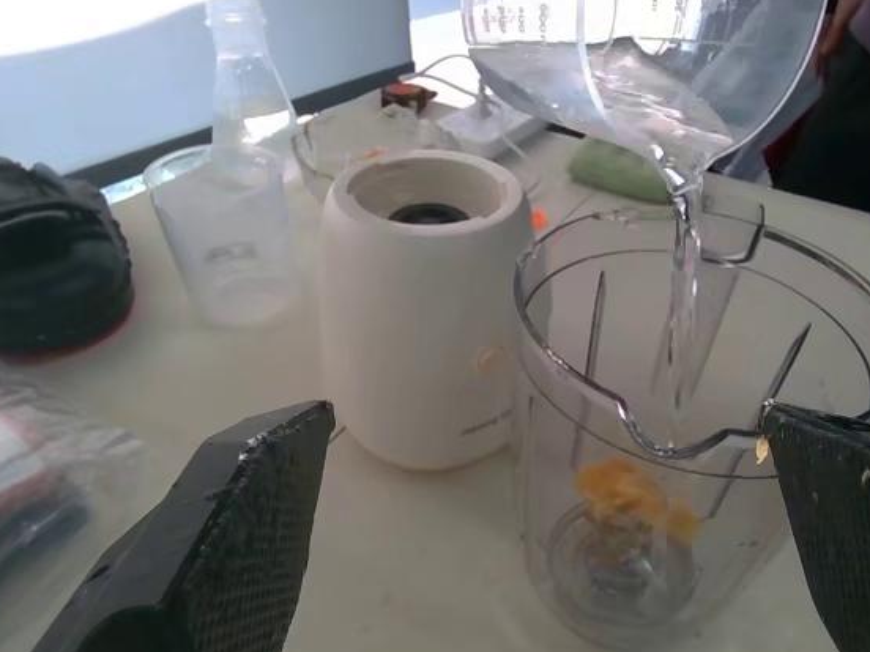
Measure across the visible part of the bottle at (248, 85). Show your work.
Physical span: about 6.4 cm
Opposite edges: (215, 88), (281, 84)
Apparent span = sqrt((281 - 215)^2 + (88 - 84)^2) = 66 px
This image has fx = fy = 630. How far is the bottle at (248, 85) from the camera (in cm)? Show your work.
Distance from the camera = focal length * physical span / apparent span = 630 * 6.4 / 66 = 61.1 cm
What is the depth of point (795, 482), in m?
0.09
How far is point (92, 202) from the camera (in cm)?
48.9
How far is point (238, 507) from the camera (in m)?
0.07
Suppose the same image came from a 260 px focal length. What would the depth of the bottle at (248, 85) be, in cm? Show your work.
Distance from the camera = focal length * physical span / apparent span = 260 * 6.4 / 66 = 25.2 cm
